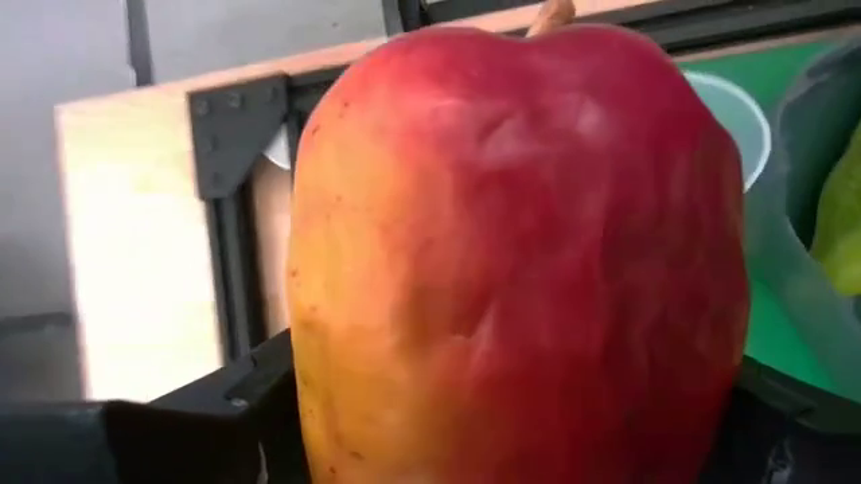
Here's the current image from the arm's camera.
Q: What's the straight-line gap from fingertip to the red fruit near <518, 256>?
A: Close to 0.056 m.
